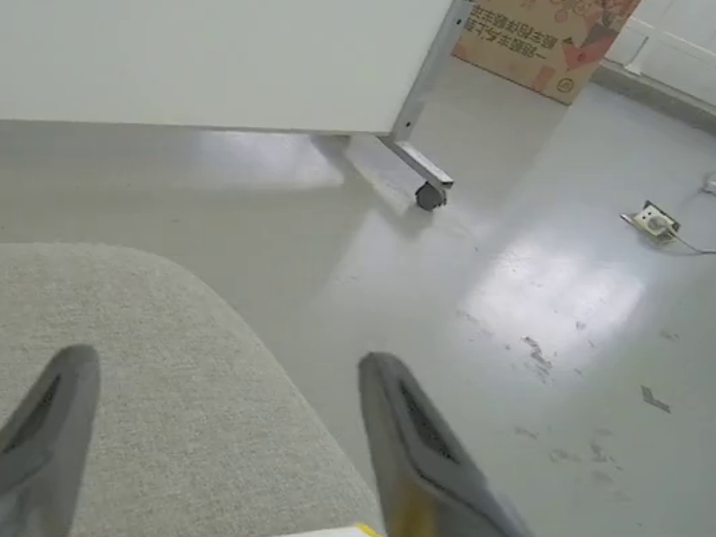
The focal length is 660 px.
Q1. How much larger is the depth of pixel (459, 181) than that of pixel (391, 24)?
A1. 0.412 meters

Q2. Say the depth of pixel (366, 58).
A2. 1.263 meters

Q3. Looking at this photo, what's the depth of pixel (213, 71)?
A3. 1.064 meters

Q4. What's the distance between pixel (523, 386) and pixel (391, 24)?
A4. 0.668 meters

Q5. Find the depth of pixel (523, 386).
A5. 1.135 meters

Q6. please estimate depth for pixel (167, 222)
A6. 1.042 meters

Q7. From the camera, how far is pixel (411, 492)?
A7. 0.085 meters

